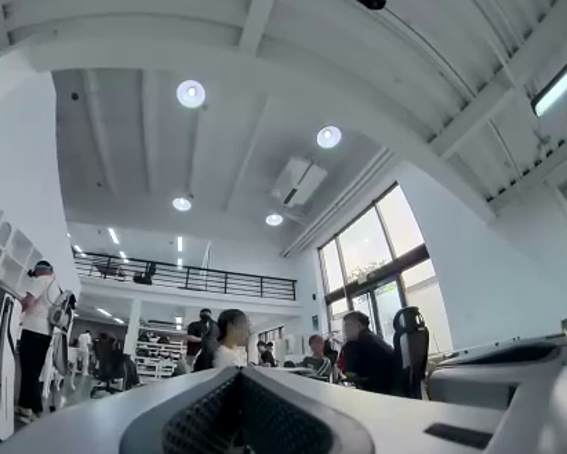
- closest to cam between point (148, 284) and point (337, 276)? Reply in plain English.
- Of the two, point (148, 284) and point (337, 276), the one nearest the camera is point (148, 284).
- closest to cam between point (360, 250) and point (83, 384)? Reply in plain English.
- Of the two, point (360, 250) and point (83, 384), the one nearest the camera is point (83, 384).
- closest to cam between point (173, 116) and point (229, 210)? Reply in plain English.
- Of the two, point (173, 116) and point (229, 210), the one nearest the camera is point (173, 116).
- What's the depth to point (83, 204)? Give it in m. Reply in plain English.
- Point (83, 204) sits 4.84 meters from the camera.
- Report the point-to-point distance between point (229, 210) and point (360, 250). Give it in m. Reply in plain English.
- From point (229, 210) to point (360, 250) it is 4.31 meters.
